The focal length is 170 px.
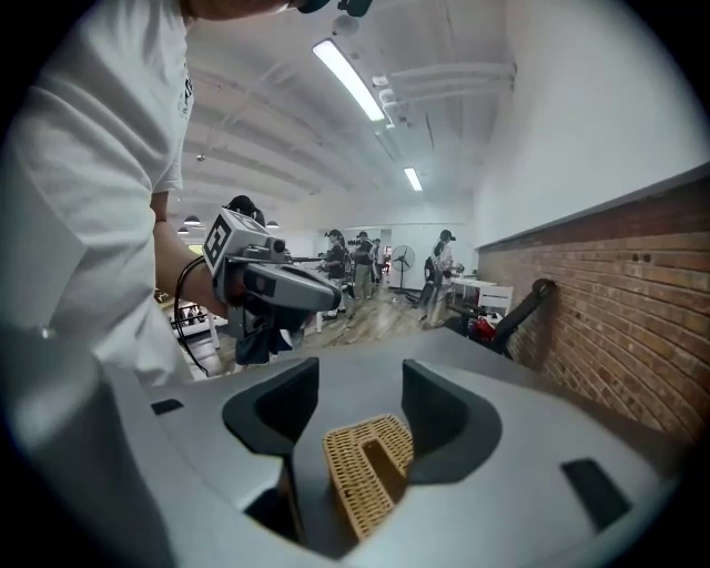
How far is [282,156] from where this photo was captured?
3214 millimetres

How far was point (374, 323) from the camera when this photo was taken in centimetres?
275.8

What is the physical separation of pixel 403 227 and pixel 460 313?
429.6 cm

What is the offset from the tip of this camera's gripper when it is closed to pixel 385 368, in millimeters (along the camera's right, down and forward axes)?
(90, 240, 404)

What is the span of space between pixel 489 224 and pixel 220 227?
3418 mm

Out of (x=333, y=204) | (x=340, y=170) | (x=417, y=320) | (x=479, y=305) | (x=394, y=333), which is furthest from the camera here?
(x=333, y=204)

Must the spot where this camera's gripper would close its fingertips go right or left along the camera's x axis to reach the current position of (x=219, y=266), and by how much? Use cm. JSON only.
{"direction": "left", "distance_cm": 15.3}

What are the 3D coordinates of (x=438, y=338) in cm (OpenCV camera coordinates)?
(35.8, 26.8, 69.9)

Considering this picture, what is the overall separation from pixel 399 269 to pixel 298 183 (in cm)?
426.4

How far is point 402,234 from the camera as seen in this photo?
5026mm

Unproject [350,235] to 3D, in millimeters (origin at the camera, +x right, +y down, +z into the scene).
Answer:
(-353, -1536, 5642)

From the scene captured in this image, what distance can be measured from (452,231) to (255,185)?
636.7 cm

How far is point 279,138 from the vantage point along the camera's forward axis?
2651 millimetres

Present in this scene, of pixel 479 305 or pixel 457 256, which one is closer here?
pixel 479 305

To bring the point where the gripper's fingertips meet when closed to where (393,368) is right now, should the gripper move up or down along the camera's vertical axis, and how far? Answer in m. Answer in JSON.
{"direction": "down", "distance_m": 0.239}

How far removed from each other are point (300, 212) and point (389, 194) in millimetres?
3409

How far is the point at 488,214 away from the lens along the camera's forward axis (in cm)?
244.8

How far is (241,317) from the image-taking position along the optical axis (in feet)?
0.586

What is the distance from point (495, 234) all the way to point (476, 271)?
219.2 cm

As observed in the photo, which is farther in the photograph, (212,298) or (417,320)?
(417,320)

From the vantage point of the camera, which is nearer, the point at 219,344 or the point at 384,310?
the point at 219,344

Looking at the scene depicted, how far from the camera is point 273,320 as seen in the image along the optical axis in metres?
0.197

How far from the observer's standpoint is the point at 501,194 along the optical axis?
1.692 m

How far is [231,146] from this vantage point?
268.2 centimetres

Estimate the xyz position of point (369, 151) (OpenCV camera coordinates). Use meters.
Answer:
(0.213, -2.831, 3.139)

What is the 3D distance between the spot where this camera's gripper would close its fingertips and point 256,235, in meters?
0.189

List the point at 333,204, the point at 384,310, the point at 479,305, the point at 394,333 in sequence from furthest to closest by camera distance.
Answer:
the point at 333,204 → the point at 384,310 → the point at 394,333 → the point at 479,305
